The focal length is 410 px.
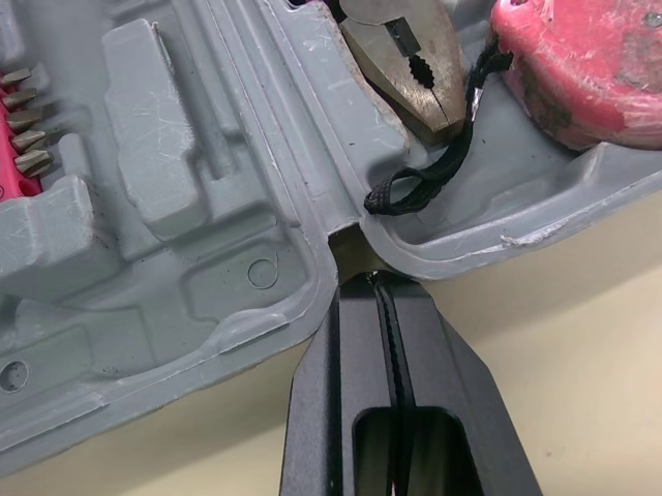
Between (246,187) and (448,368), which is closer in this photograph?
(448,368)

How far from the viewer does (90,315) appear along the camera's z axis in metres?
0.11

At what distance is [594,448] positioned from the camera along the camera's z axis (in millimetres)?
92

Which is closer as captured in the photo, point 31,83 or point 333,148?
point 333,148

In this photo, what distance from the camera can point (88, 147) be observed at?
0.375ft

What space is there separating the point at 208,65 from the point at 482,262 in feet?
0.28

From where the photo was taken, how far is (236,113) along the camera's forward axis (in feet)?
0.33

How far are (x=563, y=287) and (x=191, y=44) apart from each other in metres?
0.12

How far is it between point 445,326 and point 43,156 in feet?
0.38

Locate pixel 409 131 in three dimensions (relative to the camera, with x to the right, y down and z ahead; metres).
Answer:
(0.019, -0.029, 0.103)

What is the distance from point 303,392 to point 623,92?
0.296ft

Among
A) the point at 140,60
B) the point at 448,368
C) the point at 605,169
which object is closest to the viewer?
the point at 448,368

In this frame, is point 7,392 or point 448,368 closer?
point 448,368

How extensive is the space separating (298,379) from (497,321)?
60 mm

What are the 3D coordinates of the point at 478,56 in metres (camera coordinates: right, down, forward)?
(0.037, -0.050, 0.105)

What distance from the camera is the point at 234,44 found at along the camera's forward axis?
0.10 m

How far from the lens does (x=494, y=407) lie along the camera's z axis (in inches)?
2.41

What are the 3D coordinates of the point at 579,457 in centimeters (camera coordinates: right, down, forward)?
(5.6, 4.8, 9.2)

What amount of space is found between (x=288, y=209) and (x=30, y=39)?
106 millimetres

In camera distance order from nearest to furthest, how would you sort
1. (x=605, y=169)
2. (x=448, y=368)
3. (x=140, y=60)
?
(x=448, y=368), (x=605, y=169), (x=140, y=60)

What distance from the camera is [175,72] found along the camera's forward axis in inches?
4.55

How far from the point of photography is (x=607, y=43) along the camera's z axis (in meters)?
0.09

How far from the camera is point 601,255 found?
4.07 inches
